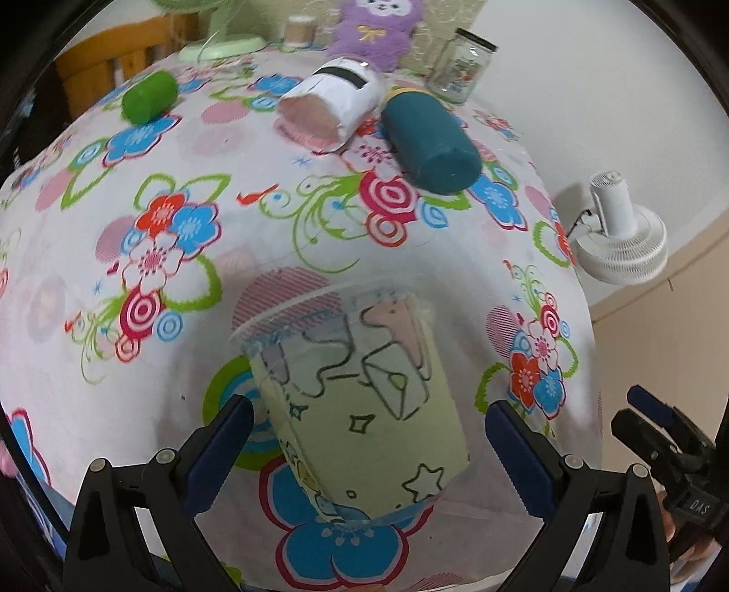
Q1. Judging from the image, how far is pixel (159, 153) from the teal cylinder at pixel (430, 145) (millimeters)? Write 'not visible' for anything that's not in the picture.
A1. ~224 mm

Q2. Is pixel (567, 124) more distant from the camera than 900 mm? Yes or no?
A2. No

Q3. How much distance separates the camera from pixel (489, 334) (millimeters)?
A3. ~174 mm

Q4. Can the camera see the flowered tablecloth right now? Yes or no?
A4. Yes

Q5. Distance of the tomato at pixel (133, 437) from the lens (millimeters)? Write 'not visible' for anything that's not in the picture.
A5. not visible

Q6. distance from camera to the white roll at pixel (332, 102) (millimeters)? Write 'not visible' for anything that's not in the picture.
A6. ~151 mm

